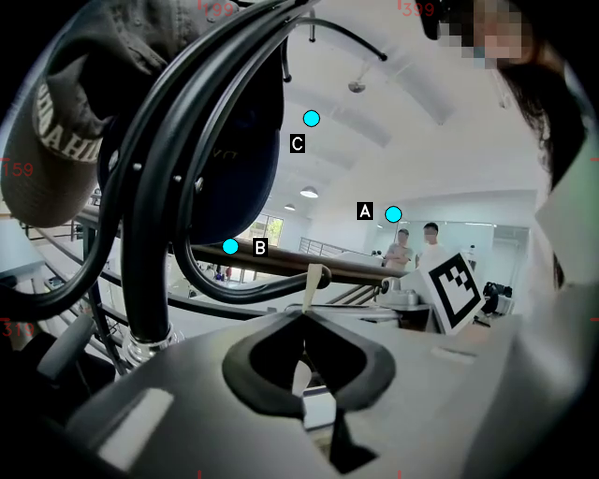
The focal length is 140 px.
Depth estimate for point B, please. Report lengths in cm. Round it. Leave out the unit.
35

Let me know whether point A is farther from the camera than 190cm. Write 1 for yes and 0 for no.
1

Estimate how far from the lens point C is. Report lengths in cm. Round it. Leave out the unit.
241

